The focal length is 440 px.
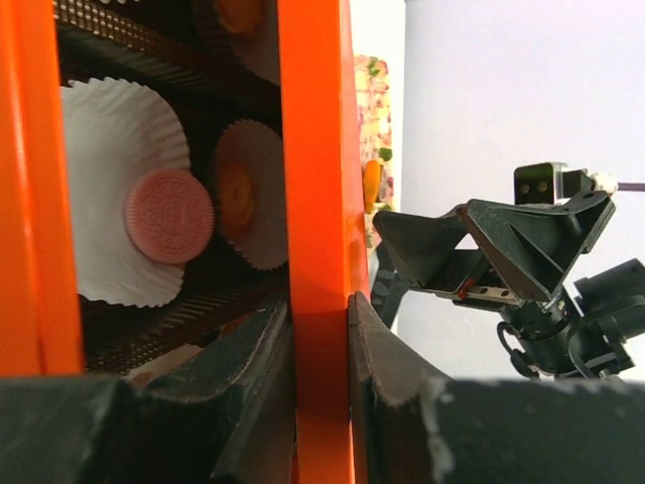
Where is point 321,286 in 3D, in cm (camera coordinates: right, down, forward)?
(0.0, 1.2, 11.9)

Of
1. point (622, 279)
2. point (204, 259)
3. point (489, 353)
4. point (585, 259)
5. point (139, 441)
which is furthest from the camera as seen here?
point (489, 353)

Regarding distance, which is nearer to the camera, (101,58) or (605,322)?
(101,58)

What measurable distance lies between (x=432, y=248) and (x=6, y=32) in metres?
0.326

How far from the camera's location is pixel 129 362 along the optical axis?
6.02 inches

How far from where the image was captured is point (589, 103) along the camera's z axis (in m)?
0.644

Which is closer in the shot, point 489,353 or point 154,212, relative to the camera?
point 154,212

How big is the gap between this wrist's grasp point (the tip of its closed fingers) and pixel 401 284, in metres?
0.458

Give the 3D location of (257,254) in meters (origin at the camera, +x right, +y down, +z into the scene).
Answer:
(-0.038, 0.007, 0.257)

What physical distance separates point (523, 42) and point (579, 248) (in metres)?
0.524

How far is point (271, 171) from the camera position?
0.896 ft

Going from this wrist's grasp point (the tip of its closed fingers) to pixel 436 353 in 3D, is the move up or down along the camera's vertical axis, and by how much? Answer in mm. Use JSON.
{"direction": "down", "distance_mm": 172}

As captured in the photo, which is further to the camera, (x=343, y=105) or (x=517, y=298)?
(x=517, y=298)

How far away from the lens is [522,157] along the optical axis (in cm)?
68.1

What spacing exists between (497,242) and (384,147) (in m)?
0.333

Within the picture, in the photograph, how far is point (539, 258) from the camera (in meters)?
0.281

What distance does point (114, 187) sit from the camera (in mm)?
179

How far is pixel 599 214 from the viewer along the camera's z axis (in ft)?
0.971

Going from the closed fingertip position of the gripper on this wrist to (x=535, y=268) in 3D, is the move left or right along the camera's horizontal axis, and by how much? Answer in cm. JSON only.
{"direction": "right", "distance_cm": 14.1}

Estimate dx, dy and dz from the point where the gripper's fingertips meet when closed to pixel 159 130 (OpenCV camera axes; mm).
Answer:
(-69, -66, 39)

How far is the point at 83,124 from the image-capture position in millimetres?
167

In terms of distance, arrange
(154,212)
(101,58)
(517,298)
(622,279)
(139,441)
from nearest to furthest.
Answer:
(139,441)
(101,58)
(154,212)
(517,298)
(622,279)

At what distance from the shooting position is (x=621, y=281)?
0.339 metres

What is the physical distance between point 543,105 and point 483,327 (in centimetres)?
36.5

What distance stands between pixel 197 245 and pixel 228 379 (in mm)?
143

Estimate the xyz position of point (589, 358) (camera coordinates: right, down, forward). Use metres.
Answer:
(0.226, 0.099, 0.359)
